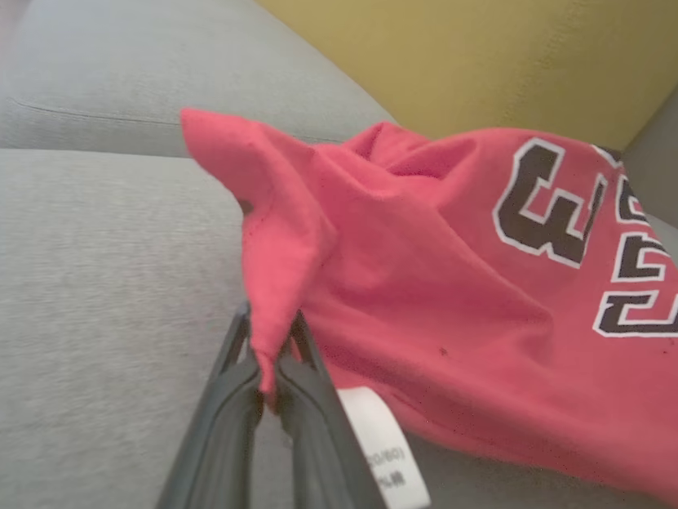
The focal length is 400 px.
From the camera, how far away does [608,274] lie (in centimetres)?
21.1

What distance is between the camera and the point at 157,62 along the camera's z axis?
455 mm

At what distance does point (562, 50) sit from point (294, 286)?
1.882 feet

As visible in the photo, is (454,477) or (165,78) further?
(165,78)

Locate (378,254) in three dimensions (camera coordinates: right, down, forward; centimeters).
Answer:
(1.1, 0.0, 12.3)

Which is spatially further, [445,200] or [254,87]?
[254,87]

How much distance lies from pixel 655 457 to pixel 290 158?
0.489 ft

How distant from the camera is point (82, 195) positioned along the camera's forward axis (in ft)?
0.67

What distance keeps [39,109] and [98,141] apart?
62 millimetres

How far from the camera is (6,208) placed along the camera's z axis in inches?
6.92

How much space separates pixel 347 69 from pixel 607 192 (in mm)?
712

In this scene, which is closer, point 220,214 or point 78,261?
point 78,261

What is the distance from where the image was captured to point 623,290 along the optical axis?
206 mm

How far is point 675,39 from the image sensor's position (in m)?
0.58

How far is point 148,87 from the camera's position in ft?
1.37

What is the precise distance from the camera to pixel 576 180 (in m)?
0.19

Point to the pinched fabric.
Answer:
(282, 261)

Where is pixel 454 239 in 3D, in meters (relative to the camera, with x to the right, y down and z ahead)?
(0.034, -0.004, 0.130)
